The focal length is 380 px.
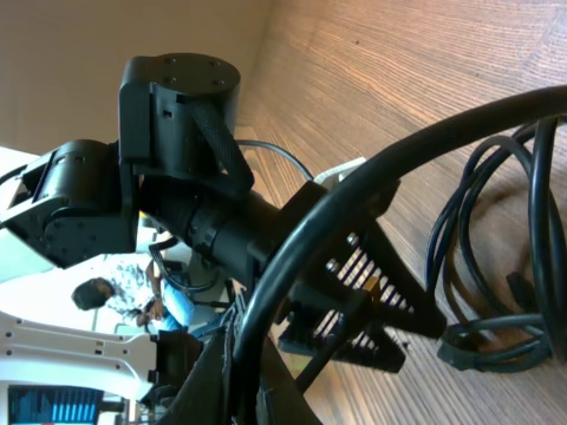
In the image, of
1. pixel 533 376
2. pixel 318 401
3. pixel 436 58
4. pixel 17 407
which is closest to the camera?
pixel 533 376

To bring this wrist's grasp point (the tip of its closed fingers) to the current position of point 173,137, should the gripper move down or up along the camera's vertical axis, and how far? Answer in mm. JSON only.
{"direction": "up", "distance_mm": 78}

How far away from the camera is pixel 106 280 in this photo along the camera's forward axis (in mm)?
2547

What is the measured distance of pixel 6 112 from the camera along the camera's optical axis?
29.62 inches

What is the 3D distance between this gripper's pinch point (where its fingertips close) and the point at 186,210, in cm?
16.1

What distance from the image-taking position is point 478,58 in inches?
11.74

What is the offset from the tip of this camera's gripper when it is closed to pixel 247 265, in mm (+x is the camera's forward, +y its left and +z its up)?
(115, 10, 6)

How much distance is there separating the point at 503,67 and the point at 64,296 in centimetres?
295.6

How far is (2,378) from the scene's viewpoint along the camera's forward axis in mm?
340

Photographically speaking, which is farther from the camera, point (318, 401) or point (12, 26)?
point (12, 26)

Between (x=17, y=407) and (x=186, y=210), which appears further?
(x=17, y=407)

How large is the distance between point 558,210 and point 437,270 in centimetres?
8.6

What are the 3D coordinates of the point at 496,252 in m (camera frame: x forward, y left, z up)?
(0.261, -0.136, -0.026)

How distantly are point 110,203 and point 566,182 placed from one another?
0.27m

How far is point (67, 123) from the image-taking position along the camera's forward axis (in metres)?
0.79

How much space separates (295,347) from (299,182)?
0.30 m

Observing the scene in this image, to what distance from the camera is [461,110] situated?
0.30 m

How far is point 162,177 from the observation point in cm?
25.4

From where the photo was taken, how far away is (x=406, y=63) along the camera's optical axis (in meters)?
0.37

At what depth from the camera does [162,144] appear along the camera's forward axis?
21.9 cm

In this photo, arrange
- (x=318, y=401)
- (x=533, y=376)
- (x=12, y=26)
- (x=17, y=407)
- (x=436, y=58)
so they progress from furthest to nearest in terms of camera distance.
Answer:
1. (x=17, y=407)
2. (x=12, y=26)
3. (x=318, y=401)
4. (x=436, y=58)
5. (x=533, y=376)

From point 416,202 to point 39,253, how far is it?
289 millimetres

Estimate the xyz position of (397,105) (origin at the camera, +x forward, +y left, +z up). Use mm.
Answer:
(371, -106, 100)

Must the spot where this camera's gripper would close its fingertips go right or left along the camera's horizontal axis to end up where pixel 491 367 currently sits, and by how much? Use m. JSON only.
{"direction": "right", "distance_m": 0.135}

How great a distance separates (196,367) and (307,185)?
165mm

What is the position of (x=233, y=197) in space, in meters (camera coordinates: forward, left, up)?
(0.240, 0.032, 0.009)

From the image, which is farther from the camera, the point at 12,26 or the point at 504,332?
the point at 12,26
